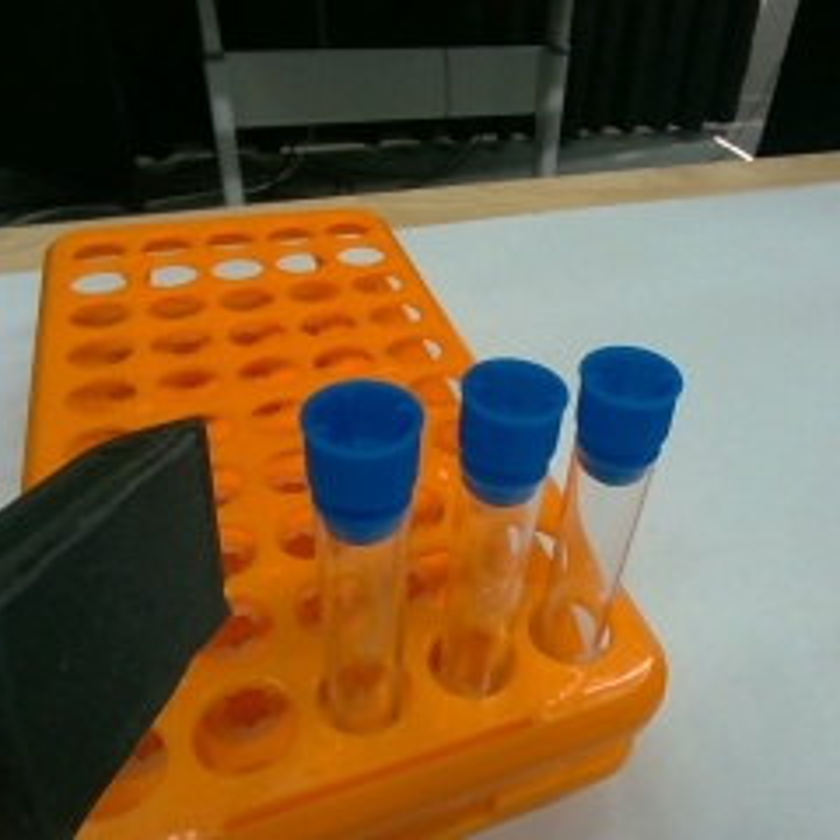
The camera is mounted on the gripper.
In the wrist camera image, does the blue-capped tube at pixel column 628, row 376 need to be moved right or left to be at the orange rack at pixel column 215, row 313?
left
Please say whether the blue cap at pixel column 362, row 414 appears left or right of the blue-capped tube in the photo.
left
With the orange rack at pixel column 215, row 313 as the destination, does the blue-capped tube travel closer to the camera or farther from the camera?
farther
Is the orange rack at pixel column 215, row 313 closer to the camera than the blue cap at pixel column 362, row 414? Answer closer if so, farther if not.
farther
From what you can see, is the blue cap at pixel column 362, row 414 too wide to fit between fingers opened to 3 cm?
no
